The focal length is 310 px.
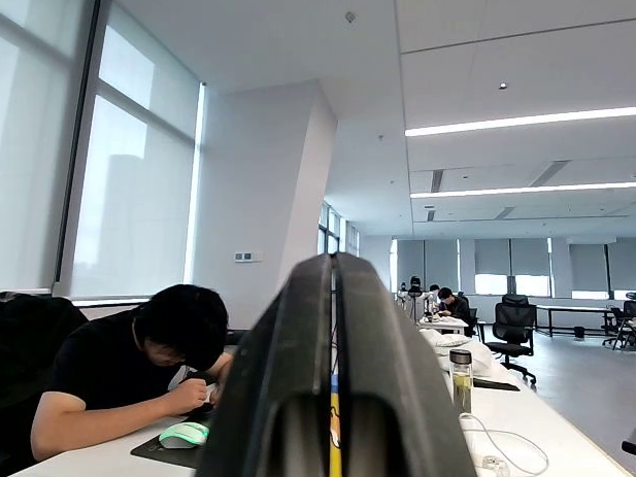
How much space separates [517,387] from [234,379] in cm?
149.8

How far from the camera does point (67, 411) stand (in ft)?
2.337

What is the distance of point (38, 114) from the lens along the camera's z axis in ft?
5.459

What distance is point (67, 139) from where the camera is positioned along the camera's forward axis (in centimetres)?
180.7

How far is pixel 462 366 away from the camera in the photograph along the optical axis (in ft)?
3.004

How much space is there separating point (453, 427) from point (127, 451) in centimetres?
87.6

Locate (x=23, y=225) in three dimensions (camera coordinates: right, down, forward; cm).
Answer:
(-148.5, -6.6, 158.9)

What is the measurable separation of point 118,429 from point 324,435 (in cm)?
91.5

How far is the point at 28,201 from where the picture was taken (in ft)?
5.306

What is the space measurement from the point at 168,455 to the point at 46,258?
1577 millimetres

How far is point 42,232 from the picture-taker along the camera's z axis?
1675 mm

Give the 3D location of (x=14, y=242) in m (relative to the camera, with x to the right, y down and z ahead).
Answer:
(-1.499, 0.021, 1.555)

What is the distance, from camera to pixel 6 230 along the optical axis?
4.984 ft

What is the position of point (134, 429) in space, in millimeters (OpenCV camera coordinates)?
(-446, 464, 749)

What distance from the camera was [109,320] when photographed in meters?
0.955

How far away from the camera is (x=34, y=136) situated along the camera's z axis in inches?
64.78

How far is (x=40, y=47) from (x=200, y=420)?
2.057 metres
